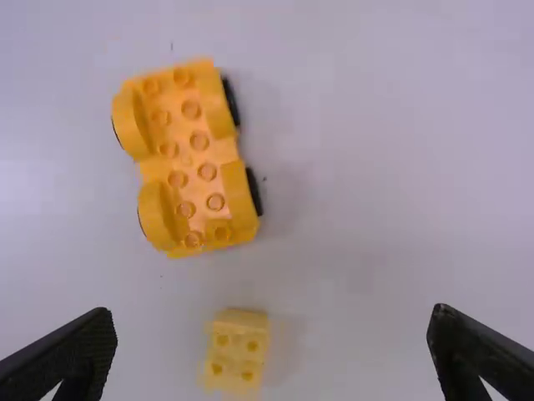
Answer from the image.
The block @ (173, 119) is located 111 mm from the end effector's fingertips.
